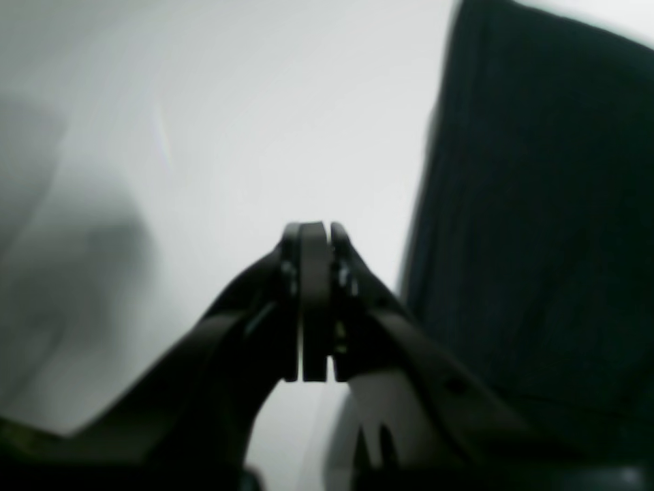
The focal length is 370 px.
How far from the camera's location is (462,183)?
0.852 feet

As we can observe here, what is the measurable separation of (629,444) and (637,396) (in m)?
0.03

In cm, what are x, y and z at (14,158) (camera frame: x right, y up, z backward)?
(-23.0, 6.4, -26.0)

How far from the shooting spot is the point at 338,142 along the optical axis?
0.893ft

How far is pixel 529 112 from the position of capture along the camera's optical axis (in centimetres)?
27.8

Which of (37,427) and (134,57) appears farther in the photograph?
(134,57)

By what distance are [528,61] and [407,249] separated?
0.600 ft

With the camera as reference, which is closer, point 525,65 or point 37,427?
point 37,427

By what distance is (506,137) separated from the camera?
27.1cm

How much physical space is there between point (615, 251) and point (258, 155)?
9.72 inches

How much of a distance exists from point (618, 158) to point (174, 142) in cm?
31.7

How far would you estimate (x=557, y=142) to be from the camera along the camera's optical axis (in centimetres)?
27.0

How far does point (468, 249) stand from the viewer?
0.24 meters

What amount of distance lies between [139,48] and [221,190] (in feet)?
0.48

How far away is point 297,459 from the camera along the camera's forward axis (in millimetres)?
207

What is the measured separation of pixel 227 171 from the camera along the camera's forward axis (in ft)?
0.86

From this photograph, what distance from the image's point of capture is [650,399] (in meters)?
0.22

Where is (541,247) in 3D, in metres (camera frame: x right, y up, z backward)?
(0.139, -0.001, -0.247)

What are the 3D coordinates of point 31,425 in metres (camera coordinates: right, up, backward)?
(-0.175, -0.106, -0.208)

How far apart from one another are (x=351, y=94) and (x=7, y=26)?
0.30m
